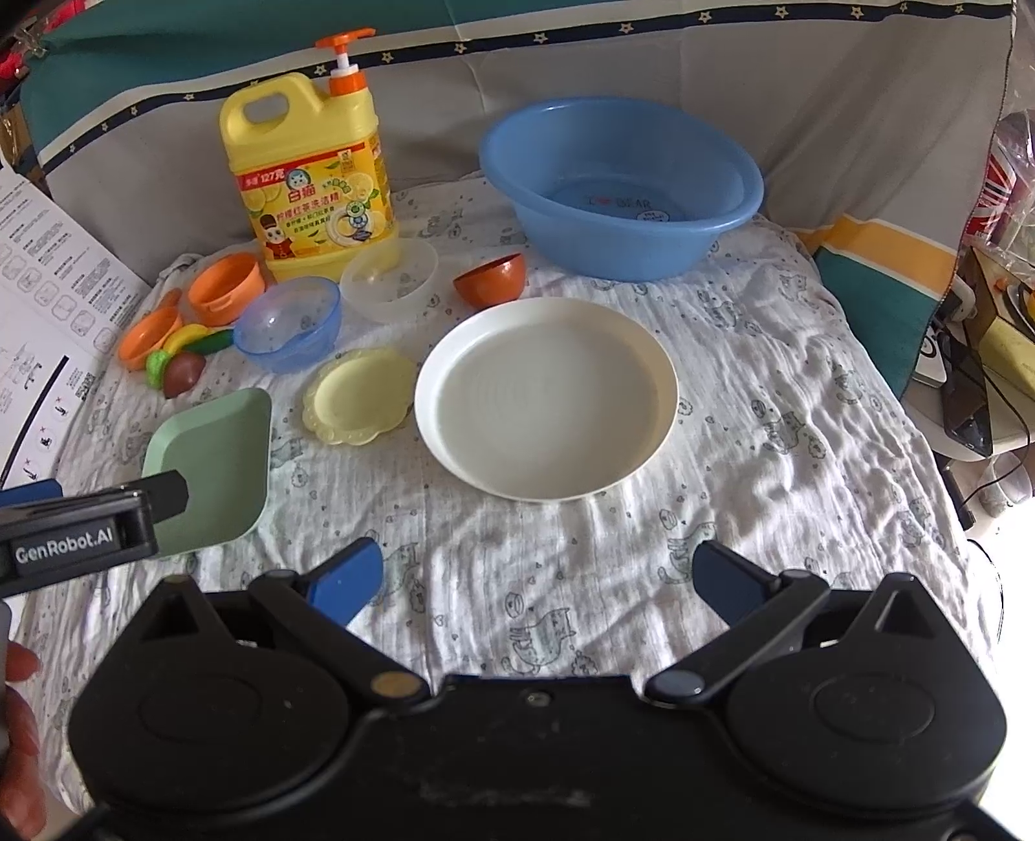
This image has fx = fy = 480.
Query: Measure the small red-brown bowl located at <489, 277> for me, longest side. In centimeters, please. Round it. Number only.
Result: 6
Query: Compute the depth of the green square plate located at <216, 466> in camera coordinates. In centimeters, please. Round it. Number only.
Result: 32
Query: Tell me how far into the scene the small yellow scalloped plate located at <359, 396> sits, measured from the camera. In centimeters, please. Round it. Number only.
Result: 36
Query: Measured side to side, is the large white round plate located at <547, 396> larger than 10 cm? Return a boolean.
Result: true
Query: In the actual world, the small yellow scalloped plate located at <359, 396> is how far from the big blue basin located at <620, 188>? In centimeters, please. Round it. Number only.
Result: 39
Query: Ranking the yellow detergent jug located at <310, 181> and the big blue basin located at <620, 188> by distance from the camera, which comes out farther?
Result: big blue basin
